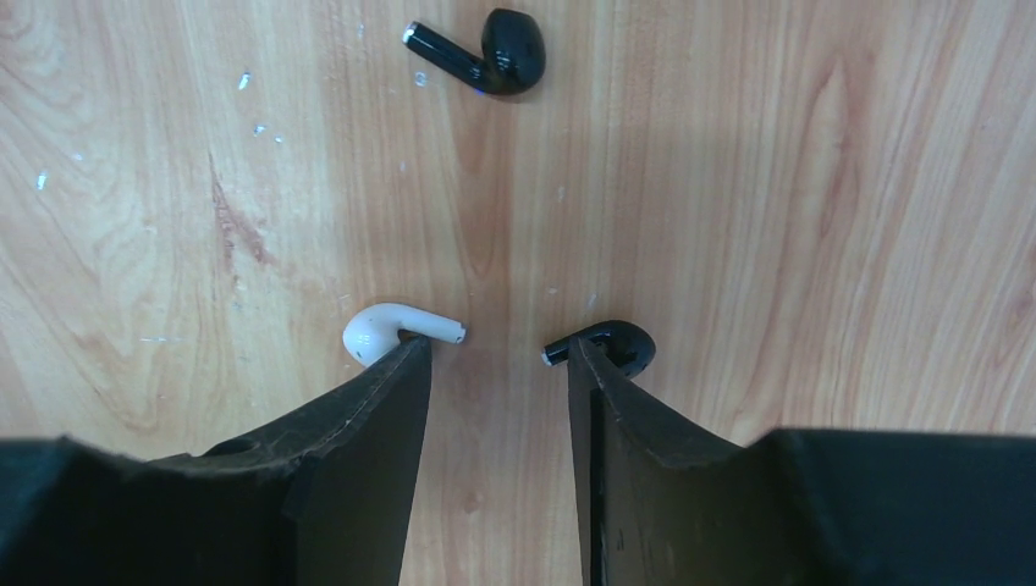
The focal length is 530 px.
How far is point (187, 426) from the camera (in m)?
0.153
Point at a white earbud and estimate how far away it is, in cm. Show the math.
Pixel: (372, 330)
Edges: (343, 342), (442, 317)
Size in pixels = sqrt((442 - 343)^2 + (342 - 317)^2) = 102 px
Real size ≈ 2.9 cm
Depth = focal length * real size / size in pixels = 530 * 2.9 / 102 = 15.1 cm
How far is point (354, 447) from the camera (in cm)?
8.1
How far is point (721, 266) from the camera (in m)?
0.152
